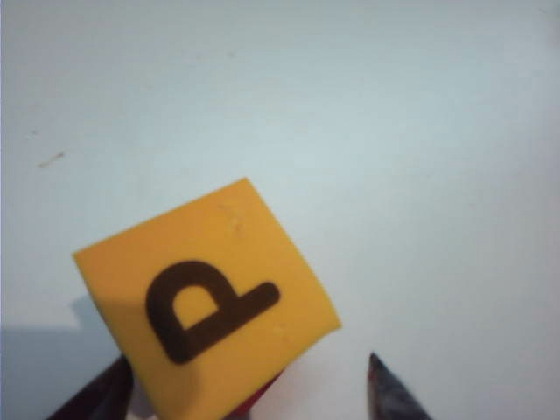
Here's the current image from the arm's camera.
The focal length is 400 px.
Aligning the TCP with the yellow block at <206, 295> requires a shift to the left.
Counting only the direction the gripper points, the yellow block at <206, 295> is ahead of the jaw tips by 1.2 cm.
